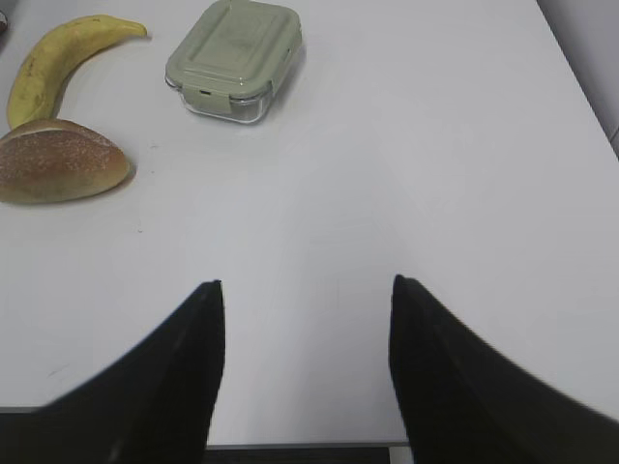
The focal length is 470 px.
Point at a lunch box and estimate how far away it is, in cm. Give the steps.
Position in the image: (234, 58)
Edges: (188, 34), (283, 81)
Apparent span = √((283 - 188)² + (81 - 34)²) = 106 px
True span ≈ 10.1 cm
Depth = focal length · true span / apparent span = 470 · 10.1 / 106 = 44.8 cm
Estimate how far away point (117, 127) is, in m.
0.47
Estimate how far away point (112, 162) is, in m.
0.40
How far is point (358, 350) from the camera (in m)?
0.34
